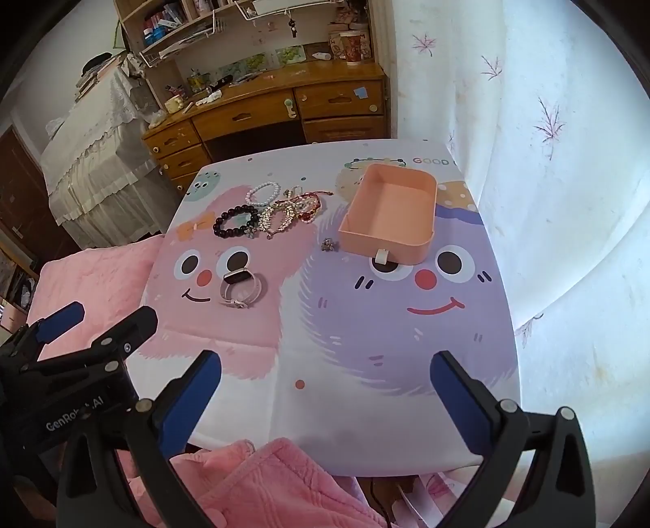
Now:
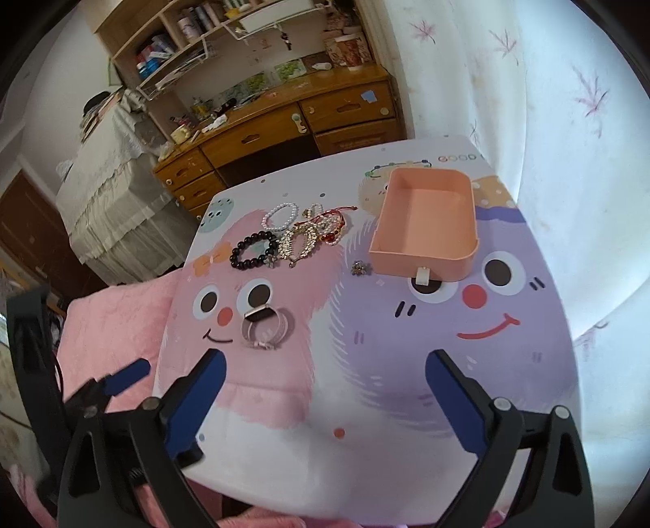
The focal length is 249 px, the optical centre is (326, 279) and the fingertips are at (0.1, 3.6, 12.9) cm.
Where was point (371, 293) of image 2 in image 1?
[337, 267]
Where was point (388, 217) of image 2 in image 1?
[360, 204]
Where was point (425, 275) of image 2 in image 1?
[383, 255]
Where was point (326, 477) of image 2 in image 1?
[287, 422]
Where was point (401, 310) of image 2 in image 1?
[361, 284]
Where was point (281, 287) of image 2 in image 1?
[258, 255]
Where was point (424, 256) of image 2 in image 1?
[386, 240]
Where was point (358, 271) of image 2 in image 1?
[327, 247]
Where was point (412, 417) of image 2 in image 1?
[365, 375]
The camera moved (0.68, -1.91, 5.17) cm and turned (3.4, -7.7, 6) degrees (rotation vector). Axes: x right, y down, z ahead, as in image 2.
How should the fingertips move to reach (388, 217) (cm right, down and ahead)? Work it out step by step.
Match in image 1: (360, 204)
Lens distortion: small
With the camera's turn undone = (360, 204) rotated by (-3.4, 7.7, -6) degrees = (387, 213)
Disparity in y = 213 - 217 = -4 px, too small to triangulate
Estimated depth ≈ 33.8 cm
Right of the camera ≈ 8.9 cm
Down from the camera ≈ -8.9 cm
Offset = (right, down, depth) - fingertips = (8.9, -8.9, 33.8) - (0.1, 3.6, 12.9) = (8.8, -12.5, 20.9) cm
Would closing now pinch that exact spot? no
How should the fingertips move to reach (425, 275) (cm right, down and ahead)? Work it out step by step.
Match in image 1: (383, 255)
Lens distortion: small
With the camera's turn undone = (383, 255) rotated by (-3.4, 7.7, -6) degrees = (417, 261)
Disparity in y = 261 - 275 = -14 px
Pixels from centre = 261 - 279 = -18 px
Depth = (focal length · move down - pixels from centre · move ahead) / disparity = (249 · (-1.91) - (-18) · 5.17) / (-14) = (-475.59 - (-93.06)) / (-14) = -382.53 / (-14) = 27.3 cm
Right of the camera ≈ 11.5 cm
Down from the camera ≈ -0.5 cm
Offset = (right, down, depth) - fingertips = (11.5, -0.5, 27.3) - (0.1, 3.6, 12.9) = (11.4, -4.1, 14.4) cm
Would closing now pinch that exact spot? no
